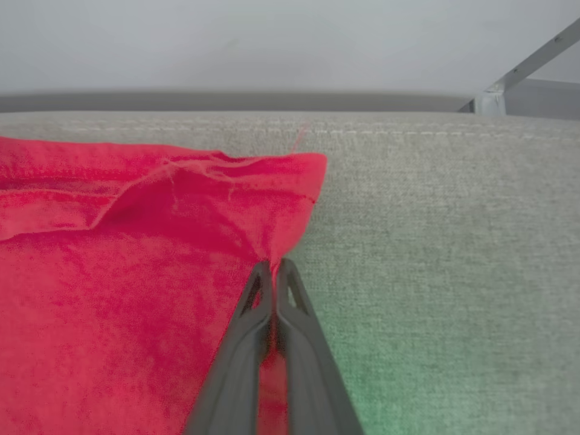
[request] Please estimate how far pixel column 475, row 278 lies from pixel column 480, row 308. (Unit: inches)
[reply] 0.5 in.
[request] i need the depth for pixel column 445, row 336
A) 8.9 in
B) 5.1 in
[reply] B
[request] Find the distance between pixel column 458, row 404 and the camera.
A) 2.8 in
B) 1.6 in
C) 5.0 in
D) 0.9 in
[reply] C
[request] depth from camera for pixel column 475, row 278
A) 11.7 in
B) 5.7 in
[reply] B
